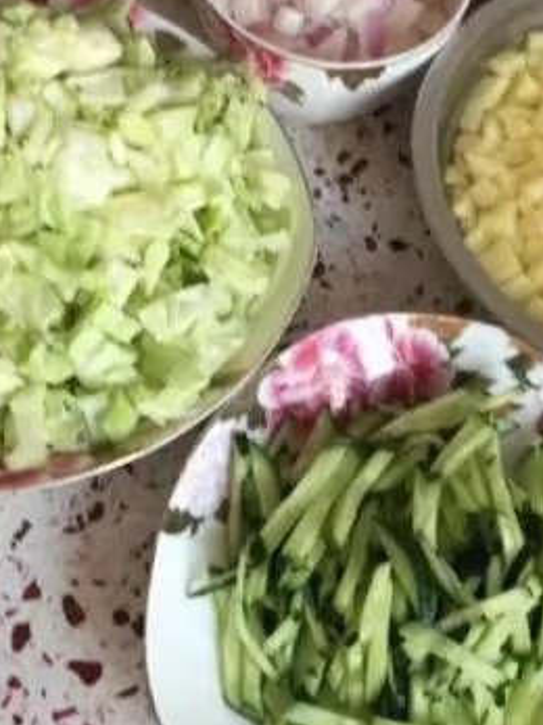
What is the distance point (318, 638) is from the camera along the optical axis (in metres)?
0.72

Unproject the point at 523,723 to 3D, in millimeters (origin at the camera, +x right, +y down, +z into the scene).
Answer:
(115, 165, 725)

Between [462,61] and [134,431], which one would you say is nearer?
[134,431]

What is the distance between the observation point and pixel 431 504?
2.39ft

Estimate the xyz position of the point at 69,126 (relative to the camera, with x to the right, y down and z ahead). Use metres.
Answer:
(-0.09, -0.11, 0.73)

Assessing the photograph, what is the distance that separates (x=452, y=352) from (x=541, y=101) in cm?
19

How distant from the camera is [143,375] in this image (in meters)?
0.73

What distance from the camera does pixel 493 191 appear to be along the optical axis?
2.83 ft

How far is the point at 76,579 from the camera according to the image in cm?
76

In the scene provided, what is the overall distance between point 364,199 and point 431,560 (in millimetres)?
252

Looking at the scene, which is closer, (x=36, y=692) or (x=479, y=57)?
(x=36, y=692)

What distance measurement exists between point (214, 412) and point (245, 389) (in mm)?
20

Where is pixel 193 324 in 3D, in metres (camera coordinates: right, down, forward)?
(-0.04, -0.02, 0.73)

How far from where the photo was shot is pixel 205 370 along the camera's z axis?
74 cm

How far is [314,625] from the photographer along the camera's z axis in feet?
2.35

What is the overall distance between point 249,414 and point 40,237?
133mm

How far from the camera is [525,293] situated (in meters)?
0.84

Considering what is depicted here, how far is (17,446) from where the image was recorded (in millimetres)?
707

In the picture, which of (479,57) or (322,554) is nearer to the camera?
(322,554)

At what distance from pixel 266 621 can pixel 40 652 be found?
0.11m

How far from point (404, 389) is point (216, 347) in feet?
0.36
